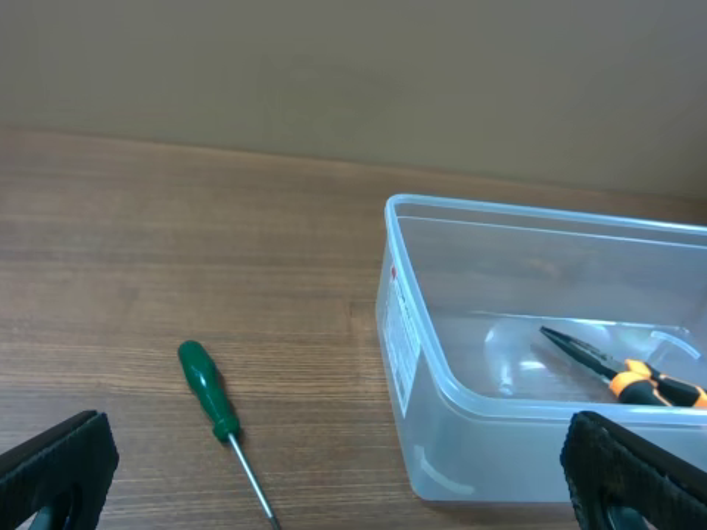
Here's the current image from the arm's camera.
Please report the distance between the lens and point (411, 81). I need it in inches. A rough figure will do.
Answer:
22 inches
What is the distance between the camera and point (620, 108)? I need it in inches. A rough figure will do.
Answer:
24 inches
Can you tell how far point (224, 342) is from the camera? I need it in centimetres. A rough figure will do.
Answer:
33 centimetres
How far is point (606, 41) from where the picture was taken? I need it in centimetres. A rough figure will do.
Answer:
57 centimetres
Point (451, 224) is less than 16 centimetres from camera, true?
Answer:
no
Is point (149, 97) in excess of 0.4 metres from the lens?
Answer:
yes
